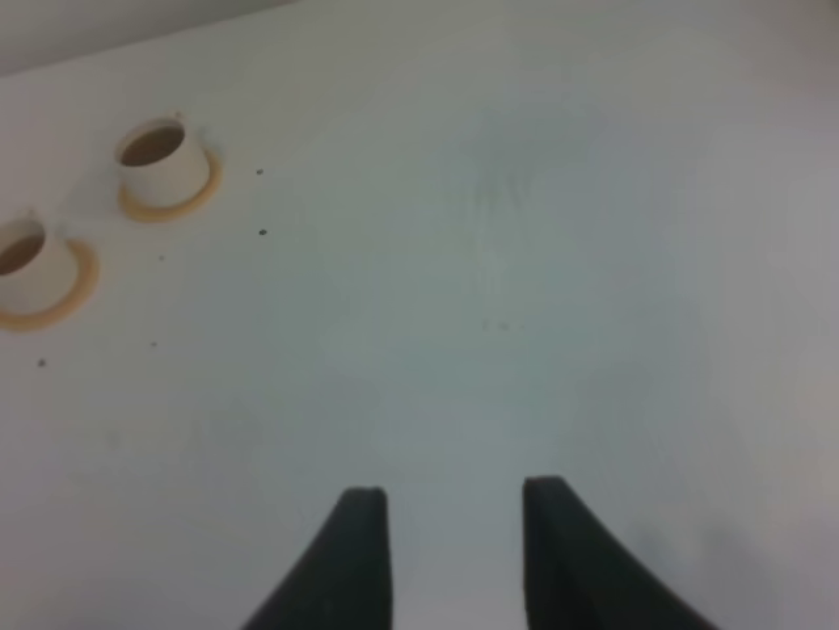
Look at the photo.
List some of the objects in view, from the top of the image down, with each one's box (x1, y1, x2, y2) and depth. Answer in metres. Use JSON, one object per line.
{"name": "white cup", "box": [114, 114, 210, 209], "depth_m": 0.434}
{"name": "round wooden coaster", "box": [118, 150, 223, 223], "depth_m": 0.455}
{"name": "white cup", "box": [0, 215, 79, 315], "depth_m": 0.394}
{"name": "round wooden coaster", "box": [0, 240, 100, 332], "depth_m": 0.422}

